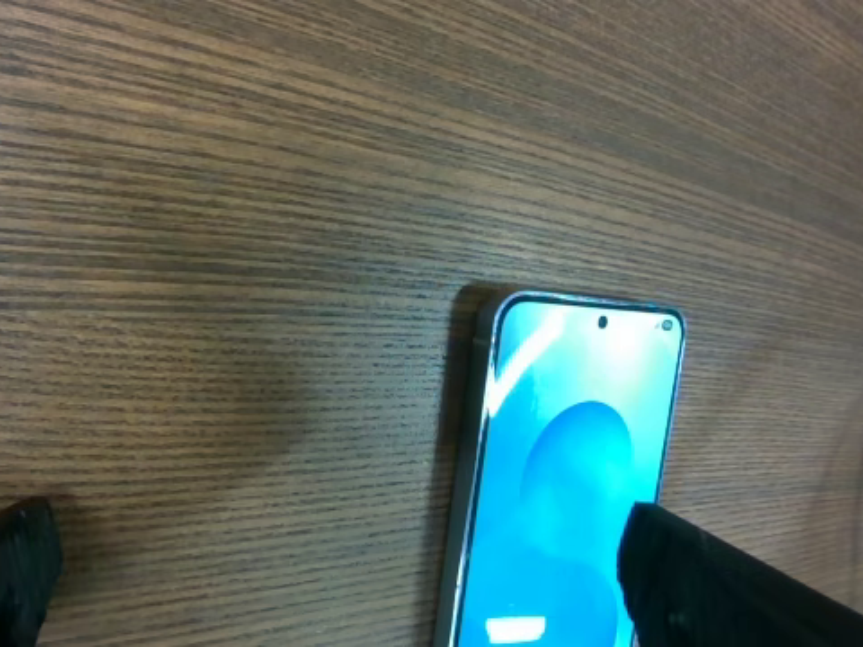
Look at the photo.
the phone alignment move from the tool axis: 2.3 in to the right, then 0.0 in up
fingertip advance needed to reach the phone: 2.2 in
